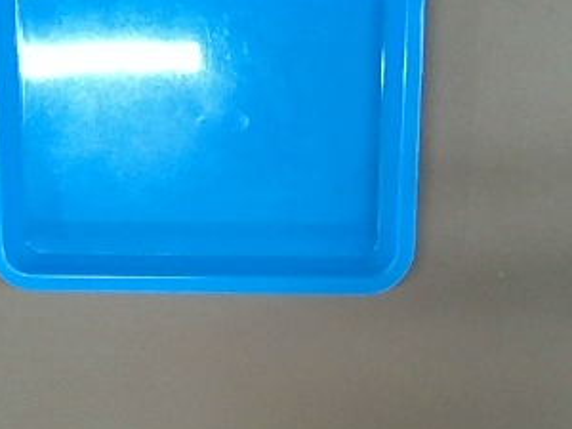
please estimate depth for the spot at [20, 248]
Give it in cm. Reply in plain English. It's 58.4 centimetres away.
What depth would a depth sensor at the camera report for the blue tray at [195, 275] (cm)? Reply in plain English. About 58.1 centimetres from the camera.
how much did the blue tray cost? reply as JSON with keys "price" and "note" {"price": null, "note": "can't tell the price from the photo"}
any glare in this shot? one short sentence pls Yes, there's a bright white reflection on the upper left of the tray.
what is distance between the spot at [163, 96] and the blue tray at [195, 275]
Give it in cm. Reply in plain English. Roughly 14.3 centimetres.
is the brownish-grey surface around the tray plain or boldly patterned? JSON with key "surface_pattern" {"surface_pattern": "plain"}
